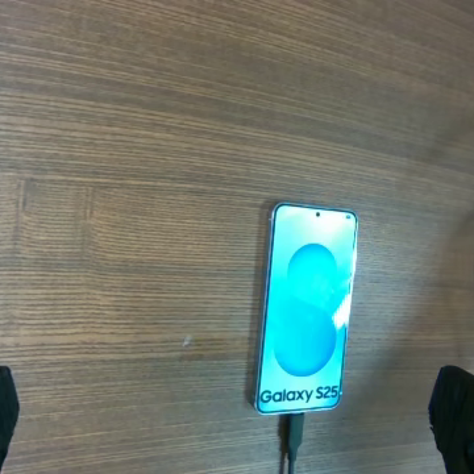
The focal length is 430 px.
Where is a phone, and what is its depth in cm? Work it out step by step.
Position in the image: (307, 304)
Edges: (297, 412), (316, 207)
Size in the image = √((316 - 297)² + (412 - 207)²) = 206 px
Physical size ≈ 14.5 cm
Distance = focal length · physical size / size in the image = 430 · 14.5 / 206 = 30.3 cm
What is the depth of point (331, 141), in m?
0.314
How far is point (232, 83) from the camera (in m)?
0.282
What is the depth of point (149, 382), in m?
0.269
